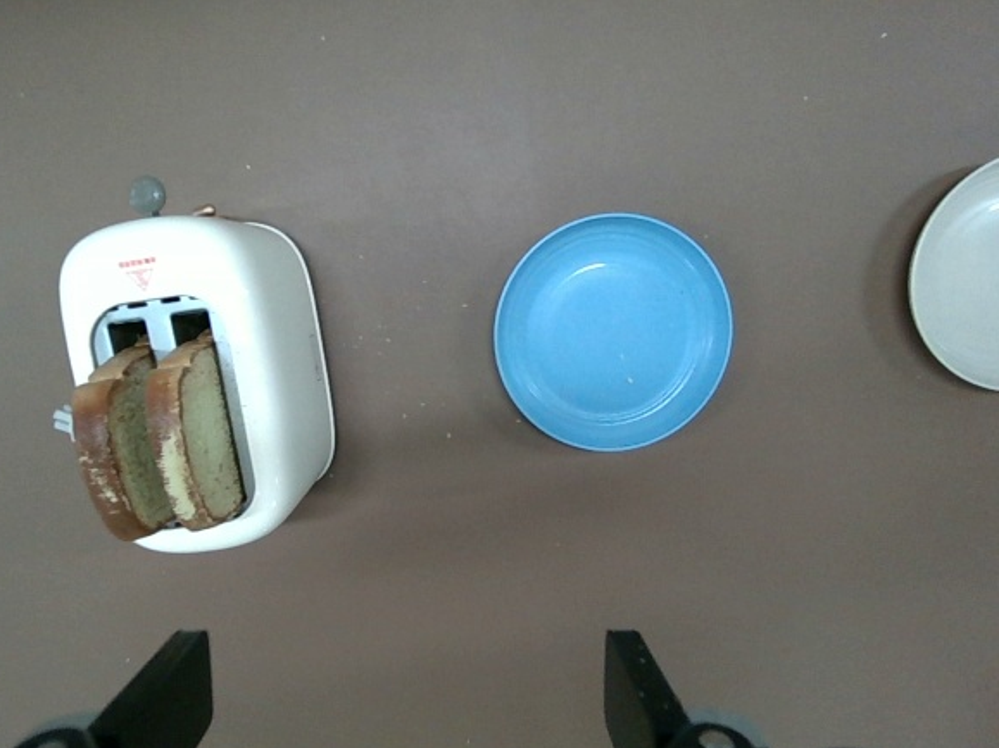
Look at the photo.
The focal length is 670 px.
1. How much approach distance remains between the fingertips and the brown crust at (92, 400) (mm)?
205 mm
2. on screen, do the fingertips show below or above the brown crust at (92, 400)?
Below
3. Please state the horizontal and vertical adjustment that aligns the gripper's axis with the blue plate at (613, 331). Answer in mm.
147 mm to the right and 77 mm up
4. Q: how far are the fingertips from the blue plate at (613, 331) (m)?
0.449 m
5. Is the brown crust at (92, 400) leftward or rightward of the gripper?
Left
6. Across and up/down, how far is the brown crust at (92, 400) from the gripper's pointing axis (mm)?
188 mm to the left and 39 mm up
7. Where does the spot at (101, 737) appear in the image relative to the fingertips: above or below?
Below
